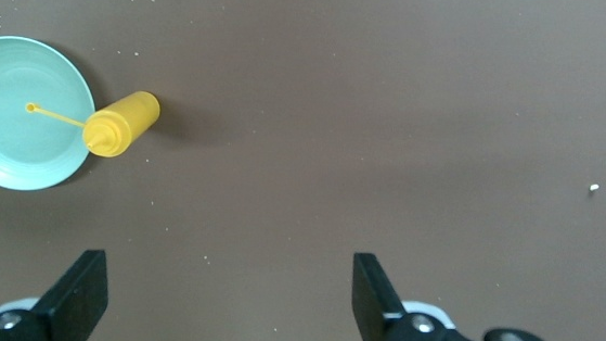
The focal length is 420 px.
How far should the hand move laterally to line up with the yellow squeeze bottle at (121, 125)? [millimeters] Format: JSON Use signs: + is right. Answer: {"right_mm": -125}
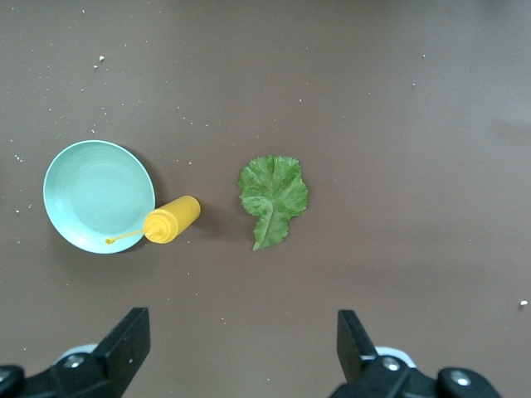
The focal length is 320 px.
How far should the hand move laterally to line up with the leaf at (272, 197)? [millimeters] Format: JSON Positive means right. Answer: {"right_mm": 23}
